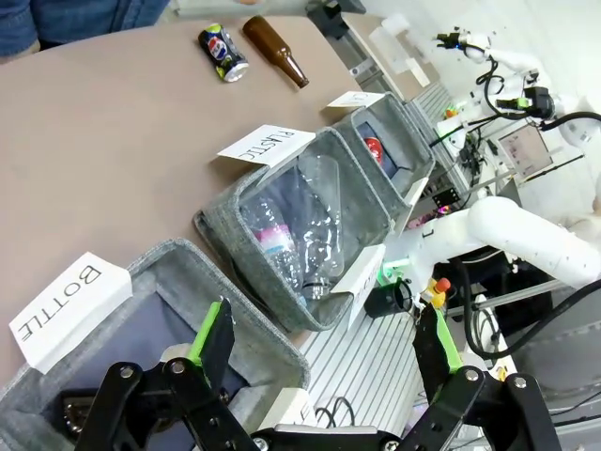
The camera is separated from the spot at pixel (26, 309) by 26.5 cm.
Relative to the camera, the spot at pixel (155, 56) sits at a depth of 48.8 cm.
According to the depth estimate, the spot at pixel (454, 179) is 179.4 cm from the camera.
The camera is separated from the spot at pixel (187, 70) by 52.5 cm.
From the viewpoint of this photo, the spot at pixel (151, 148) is 44.2 cm away.
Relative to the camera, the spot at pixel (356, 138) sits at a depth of 62.3 cm.
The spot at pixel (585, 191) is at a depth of 220.3 cm.
